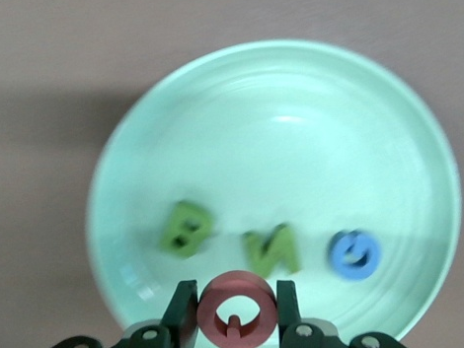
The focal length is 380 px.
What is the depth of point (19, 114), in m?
0.20
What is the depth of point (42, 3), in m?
0.20
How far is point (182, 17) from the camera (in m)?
0.20
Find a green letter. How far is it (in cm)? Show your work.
Pixel: (190, 227)
Edges: (178, 254), (197, 206)
Apparent size = √((197 - 178)² + (254 - 206)²) = 52 px
Real size ≈ 2.9 cm
Depth = focal length · real size / apparent size = 380 · 2.9 / 52 = 21.2 cm
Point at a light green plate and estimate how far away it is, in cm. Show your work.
Pixel: (269, 133)
Edges: (94, 175), (460, 200)
Apparent size = √((460 - 94)² + (200 - 175)²) = 367 px
Real size ≈ 19.4 cm
Depth = focal length · real size / apparent size = 380 · 19.4 / 367 = 20.1 cm
